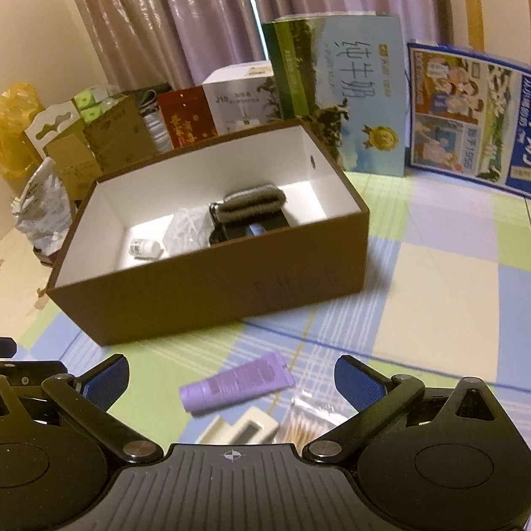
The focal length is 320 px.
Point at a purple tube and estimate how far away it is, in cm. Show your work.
Pixel: (237, 388)
Opposite edges: (230, 368), (241, 403)
Size in the image = sqrt((241 - 230)^2 + (403 - 368)^2) = 37 px
Actual size ≈ 3.6 cm
Distance = focal length * actual size / size in the image = 320 * 3.6 / 37 = 31.1 cm
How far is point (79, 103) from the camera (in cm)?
119.4
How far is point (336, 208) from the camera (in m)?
0.37
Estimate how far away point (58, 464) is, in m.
0.05
